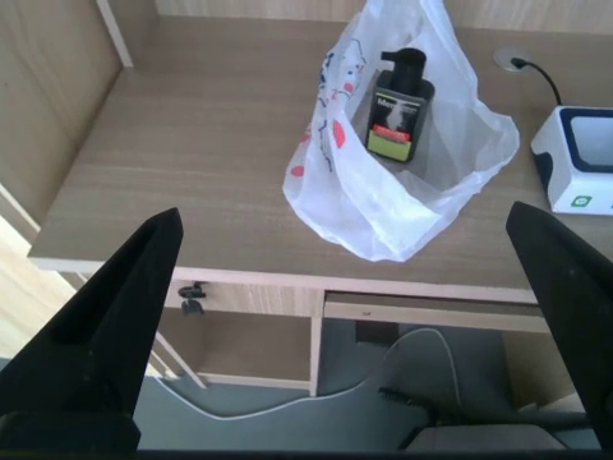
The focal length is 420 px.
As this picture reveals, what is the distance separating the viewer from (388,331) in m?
1.135

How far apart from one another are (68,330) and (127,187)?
446 mm

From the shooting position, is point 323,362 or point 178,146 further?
point 323,362

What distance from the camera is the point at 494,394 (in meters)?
1.038

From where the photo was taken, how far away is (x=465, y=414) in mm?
1012

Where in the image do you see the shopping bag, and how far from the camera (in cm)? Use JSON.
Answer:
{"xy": [392, 141], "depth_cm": 49.8}

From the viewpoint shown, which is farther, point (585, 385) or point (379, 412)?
point (379, 412)

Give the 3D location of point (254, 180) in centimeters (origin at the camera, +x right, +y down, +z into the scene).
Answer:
(-6.2, -5.8, 50.0)

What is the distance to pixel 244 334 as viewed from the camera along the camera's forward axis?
1.001 m

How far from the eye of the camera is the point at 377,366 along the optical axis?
3.524 ft

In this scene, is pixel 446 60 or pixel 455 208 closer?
pixel 455 208

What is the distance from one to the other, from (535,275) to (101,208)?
0.465 meters

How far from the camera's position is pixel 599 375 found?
0.292 feet

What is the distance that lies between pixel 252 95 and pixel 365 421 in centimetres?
79.5

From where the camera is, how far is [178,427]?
0.997 metres

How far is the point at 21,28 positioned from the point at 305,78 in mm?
343

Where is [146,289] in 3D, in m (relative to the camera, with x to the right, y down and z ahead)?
(-0.039, 0.014, 0.101)

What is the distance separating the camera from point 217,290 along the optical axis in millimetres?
497
